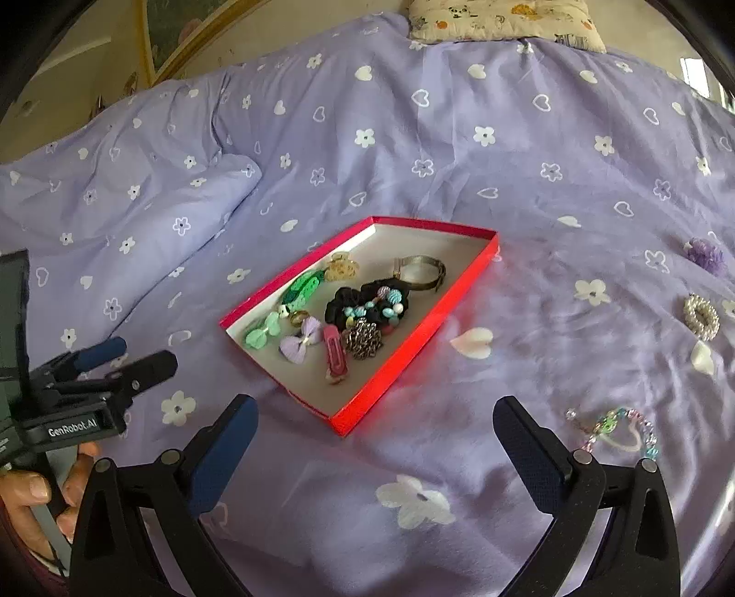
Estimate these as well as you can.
**Question:** which is nearer, point (293, 201) or point (426, 327)
**Answer:** point (426, 327)

**Question:** Report the depth value at point (600, 290). I need it in cm. Number only.
**Answer:** 21.9

**Question:** Depth estimate for point (538, 263), please. I need it in cm. Number only.
**Answer:** 28.1

